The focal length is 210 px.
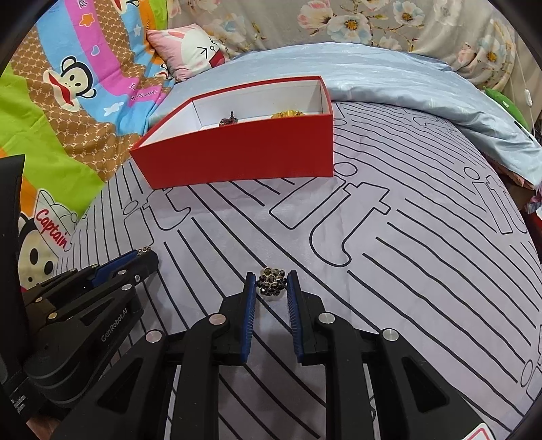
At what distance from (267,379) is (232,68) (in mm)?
850

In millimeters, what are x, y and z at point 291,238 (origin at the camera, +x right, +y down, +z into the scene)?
(15, 8, 162)

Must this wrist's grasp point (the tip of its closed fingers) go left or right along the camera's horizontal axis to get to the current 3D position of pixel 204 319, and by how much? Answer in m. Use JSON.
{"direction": "left", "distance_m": 0.029}

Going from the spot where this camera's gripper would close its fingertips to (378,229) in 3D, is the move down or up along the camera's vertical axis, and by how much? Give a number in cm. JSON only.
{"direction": "up", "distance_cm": 3.5}

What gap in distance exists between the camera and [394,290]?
12.0cm

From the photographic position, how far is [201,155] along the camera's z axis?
0.634 feet

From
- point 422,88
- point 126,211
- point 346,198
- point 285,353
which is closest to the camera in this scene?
point 285,353

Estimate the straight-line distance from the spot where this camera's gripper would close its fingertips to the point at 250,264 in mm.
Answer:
32

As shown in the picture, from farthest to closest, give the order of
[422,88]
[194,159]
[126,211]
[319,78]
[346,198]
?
[422,88] → [319,78] → [126,211] → [194,159] → [346,198]

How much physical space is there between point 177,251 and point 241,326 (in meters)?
0.12

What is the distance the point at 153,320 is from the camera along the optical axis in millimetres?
136

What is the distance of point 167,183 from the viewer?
232 millimetres

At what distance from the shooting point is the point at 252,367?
10.8 centimetres

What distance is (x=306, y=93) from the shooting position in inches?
10.99

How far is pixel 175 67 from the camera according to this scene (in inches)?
25.26

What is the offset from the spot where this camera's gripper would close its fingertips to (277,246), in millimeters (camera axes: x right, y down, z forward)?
(3, -22, 31)

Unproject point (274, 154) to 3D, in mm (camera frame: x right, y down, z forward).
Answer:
(2, -67, 185)

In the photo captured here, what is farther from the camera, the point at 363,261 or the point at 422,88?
the point at 422,88

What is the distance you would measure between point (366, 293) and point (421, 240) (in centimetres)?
6.6

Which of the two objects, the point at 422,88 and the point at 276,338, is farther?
the point at 422,88

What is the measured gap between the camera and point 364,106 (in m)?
0.30

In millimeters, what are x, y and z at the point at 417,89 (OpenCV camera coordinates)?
(302, -288, 286)

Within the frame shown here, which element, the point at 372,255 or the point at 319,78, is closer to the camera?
the point at 372,255

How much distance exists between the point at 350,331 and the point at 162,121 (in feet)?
1.06

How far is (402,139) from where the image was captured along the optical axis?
22.0 cm

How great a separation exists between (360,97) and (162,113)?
0.43 m

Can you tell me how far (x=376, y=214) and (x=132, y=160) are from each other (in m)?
0.41
